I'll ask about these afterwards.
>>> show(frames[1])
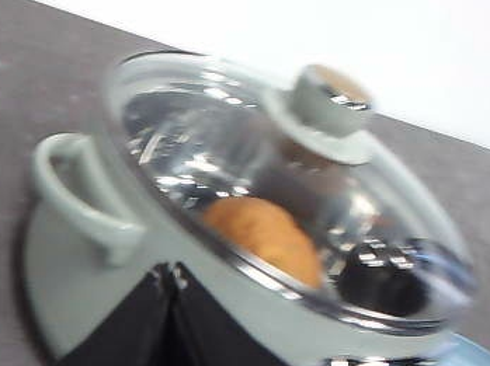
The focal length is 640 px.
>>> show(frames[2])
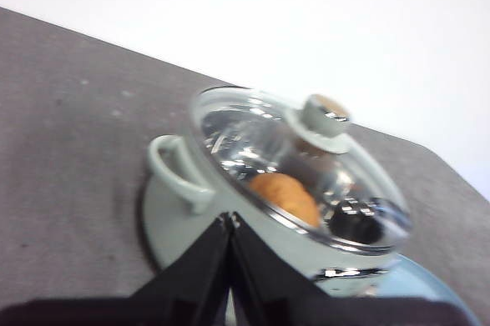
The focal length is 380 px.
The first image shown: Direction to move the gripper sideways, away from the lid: left.
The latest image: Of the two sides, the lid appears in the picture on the right.
